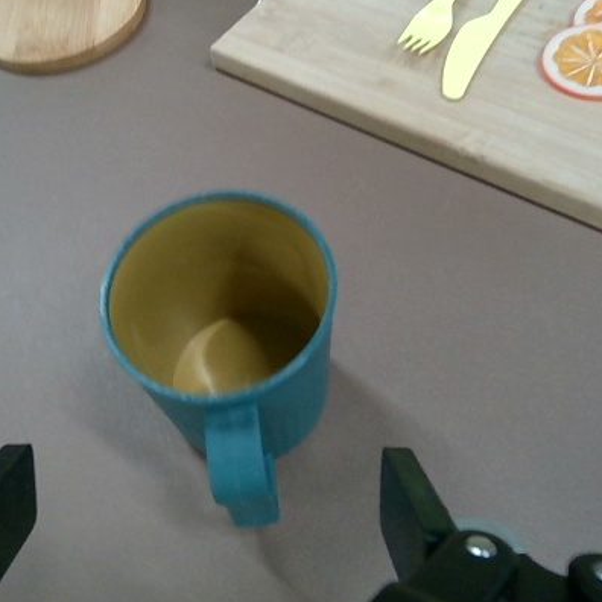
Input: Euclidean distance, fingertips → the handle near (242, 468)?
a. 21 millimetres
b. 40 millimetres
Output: a.
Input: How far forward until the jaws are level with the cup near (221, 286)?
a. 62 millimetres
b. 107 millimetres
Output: b.
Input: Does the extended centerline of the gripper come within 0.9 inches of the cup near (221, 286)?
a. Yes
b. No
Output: b.
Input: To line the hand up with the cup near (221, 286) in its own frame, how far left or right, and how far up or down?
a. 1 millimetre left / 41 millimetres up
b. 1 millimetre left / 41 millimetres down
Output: a.
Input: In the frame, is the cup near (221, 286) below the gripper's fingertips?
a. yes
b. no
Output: b.
